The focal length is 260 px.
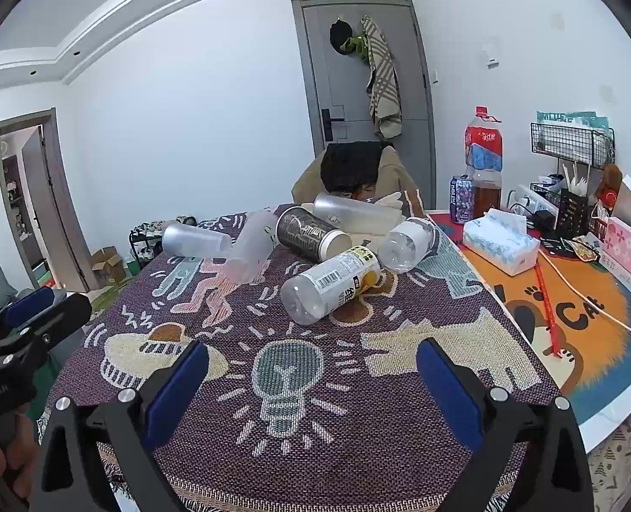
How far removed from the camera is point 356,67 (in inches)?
58.54

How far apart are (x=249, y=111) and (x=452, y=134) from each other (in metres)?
1.404

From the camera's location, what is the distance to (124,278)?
223.0cm

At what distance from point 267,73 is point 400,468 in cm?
206.8

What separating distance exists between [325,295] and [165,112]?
216.1 cm

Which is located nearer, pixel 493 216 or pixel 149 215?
pixel 493 216

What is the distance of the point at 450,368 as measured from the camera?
0.263ft

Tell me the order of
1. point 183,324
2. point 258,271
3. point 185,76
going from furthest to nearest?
point 185,76 > point 258,271 > point 183,324

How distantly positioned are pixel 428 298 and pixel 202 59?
2179 millimetres

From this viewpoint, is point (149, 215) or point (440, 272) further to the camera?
point (149, 215)

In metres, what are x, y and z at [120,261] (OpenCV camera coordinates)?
(-2.040, 0.040, 2.201)

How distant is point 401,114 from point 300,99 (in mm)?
727

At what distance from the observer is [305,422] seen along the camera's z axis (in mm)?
207

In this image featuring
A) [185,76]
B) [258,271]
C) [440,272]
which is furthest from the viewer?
[185,76]

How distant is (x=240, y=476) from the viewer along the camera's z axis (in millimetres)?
157

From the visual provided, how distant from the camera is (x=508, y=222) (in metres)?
0.374

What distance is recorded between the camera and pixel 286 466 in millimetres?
167

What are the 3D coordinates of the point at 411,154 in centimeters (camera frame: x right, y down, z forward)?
(71.4, -75.9, 176.1)

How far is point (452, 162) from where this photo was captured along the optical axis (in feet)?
4.914

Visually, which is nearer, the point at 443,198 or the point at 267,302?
the point at 267,302

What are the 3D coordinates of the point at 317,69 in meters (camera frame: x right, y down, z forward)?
(0.020, -1.315, 1.505)

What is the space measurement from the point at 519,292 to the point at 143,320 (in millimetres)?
627

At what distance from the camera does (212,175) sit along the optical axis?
188.1 cm
